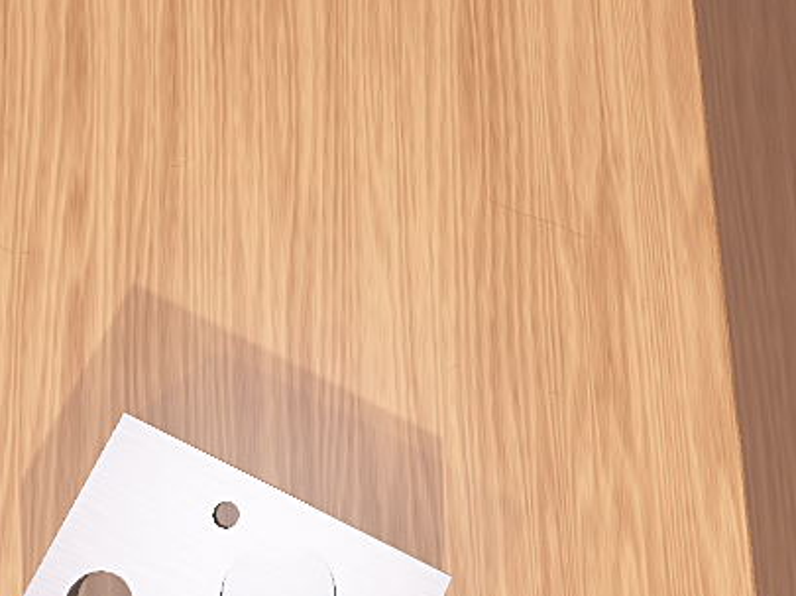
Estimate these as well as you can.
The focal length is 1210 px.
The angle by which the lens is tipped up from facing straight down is 11°.
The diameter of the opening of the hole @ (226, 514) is 0.010 metres.
